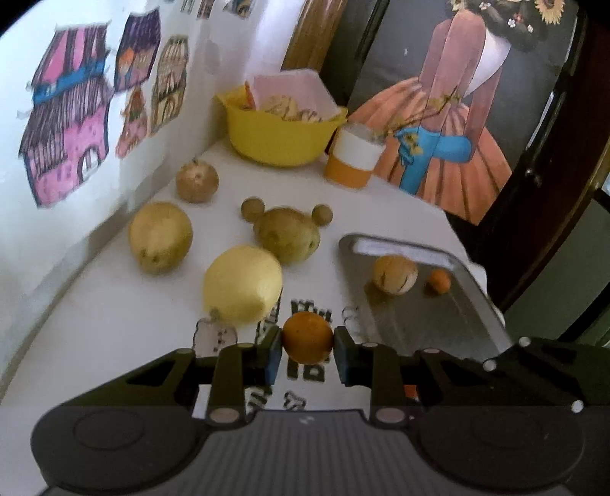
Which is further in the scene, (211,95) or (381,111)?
(381,111)

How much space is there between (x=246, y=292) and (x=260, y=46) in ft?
1.676

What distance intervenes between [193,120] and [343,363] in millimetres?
364

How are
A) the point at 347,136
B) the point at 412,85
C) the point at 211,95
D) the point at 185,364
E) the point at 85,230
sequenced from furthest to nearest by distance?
the point at 412,85 → the point at 347,136 → the point at 211,95 → the point at 85,230 → the point at 185,364

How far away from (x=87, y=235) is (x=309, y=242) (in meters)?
0.197

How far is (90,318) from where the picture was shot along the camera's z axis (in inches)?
6.28

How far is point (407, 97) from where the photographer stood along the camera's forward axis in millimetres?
648

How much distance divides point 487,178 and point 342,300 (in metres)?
0.818

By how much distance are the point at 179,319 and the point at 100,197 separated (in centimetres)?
11.4

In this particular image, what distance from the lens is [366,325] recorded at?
236 millimetres

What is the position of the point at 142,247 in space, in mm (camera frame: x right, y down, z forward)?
(-121, -13, 184)

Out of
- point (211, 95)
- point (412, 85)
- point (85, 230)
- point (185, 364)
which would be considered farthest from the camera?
point (412, 85)

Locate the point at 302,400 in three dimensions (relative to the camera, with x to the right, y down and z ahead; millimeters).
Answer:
(-3, 93, 177)

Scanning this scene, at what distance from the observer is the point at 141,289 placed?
0.645 feet

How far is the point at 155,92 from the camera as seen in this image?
19.4cm

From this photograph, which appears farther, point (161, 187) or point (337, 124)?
point (337, 124)

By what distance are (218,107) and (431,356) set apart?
470mm

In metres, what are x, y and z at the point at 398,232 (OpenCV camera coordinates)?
(0.138, -0.048, 0.411)

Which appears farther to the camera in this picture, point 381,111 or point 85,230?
point 381,111

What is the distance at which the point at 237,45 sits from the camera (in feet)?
1.156

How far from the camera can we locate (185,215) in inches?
8.47

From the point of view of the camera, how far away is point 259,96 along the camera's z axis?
1.131 ft

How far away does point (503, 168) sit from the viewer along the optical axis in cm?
73.4
